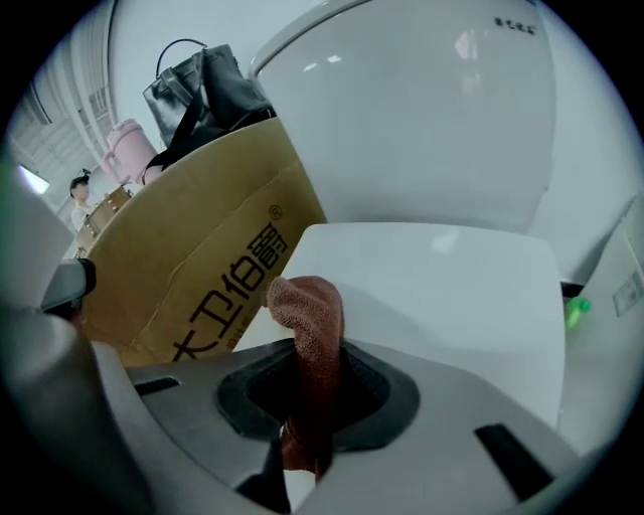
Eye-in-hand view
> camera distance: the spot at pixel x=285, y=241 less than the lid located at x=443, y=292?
No
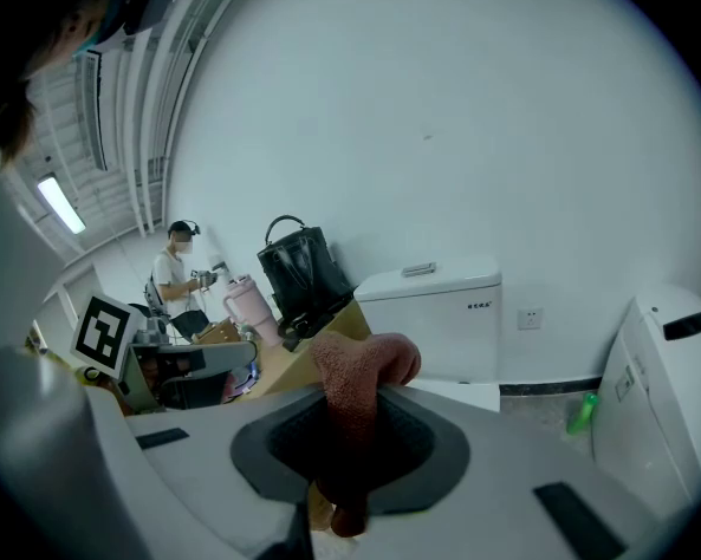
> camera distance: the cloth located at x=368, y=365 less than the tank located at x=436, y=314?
Yes
